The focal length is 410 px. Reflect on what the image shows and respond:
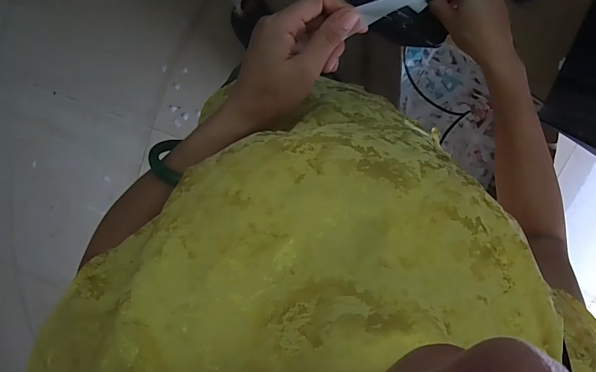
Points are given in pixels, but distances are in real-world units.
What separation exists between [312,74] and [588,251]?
1883 millimetres

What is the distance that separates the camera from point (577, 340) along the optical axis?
0.23m

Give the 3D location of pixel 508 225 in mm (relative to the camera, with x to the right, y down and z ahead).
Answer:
(149, 26, 263)

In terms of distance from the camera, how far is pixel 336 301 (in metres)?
0.21

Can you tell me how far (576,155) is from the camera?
1391 millimetres

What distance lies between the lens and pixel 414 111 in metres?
1.15

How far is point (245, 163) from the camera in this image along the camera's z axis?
260 mm

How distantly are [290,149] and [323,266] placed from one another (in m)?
0.09

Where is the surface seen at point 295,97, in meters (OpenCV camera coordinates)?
(-0.004, -0.069, 0.316)

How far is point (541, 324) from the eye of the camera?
21.1 cm

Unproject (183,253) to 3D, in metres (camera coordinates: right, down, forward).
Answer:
(-0.065, 0.036, 0.221)

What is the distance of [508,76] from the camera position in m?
0.38

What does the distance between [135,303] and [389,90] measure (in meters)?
0.81

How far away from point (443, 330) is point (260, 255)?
10.9 cm

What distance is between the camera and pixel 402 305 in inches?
8.19

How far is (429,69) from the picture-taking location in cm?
108.2
